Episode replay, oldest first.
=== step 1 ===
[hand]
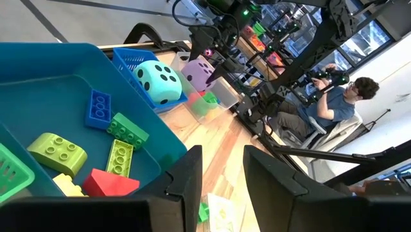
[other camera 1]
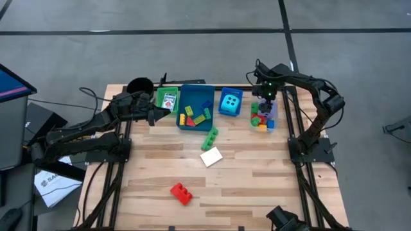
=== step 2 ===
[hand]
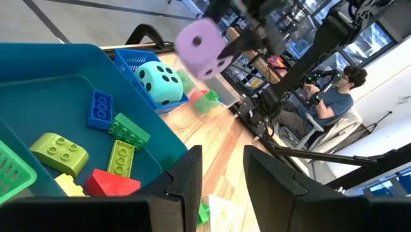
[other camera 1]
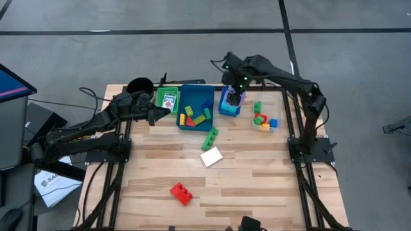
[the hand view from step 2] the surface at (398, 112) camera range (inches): 138
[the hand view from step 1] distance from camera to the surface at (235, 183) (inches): 20
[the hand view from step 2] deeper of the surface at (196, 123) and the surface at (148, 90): surface at (196, 123)
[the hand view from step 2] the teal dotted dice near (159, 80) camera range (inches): 16
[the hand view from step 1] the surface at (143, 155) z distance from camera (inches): 14
